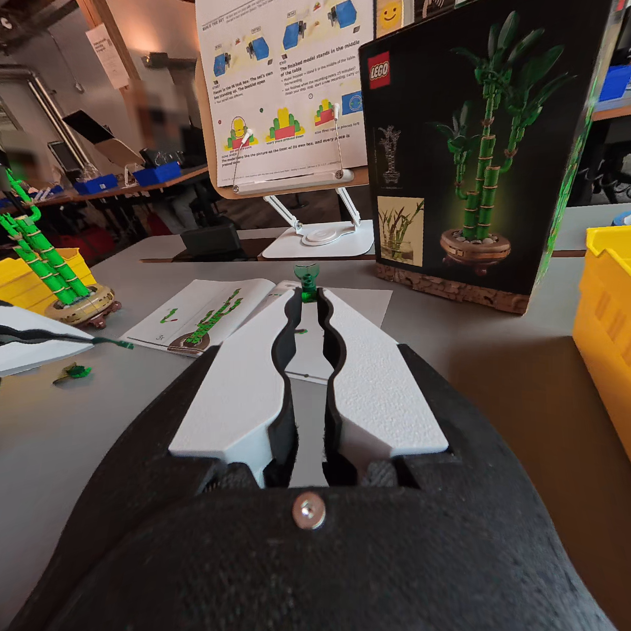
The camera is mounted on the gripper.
Operator: Which is nearer to the camera, would you say: the spot at pixel (466, 420) or the spot at pixel (257, 327)?
(A) the spot at pixel (257, 327)
(B) the spot at pixel (466, 420)
Robot: B
Operator: What margin of depth does the spot at pixel (139, 214) have over the spot at pixel (579, 537)?
(A) 868 cm
(B) 332 cm
(C) 1405 cm
(D) 537 cm
Robot: B
Operator: Which object, the spot at pixel (57, 11) or the spot at pixel (532, 35), has more distance to the camera?
(A) the spot at pixel (532, 35)
(B) the spot at pixel (57, 11)
Robot: B
Operator: dist the spot at pixel (579, 537) to the spot at pixel (57, 11)?
(A) 1222 cm
(B) 752 cm
Robot: B
Operator: The spot at pixel (554, 218) and the spot at pixel (532, 35): distance?
(A) 6 cm
(B) 3 cm
(C) 13 cm
Robot: C
Operator: Would you say the spot at pixel (554, 218) sits under 60 cm away from the camera?
(A) Yes
(B) No
Robot: A
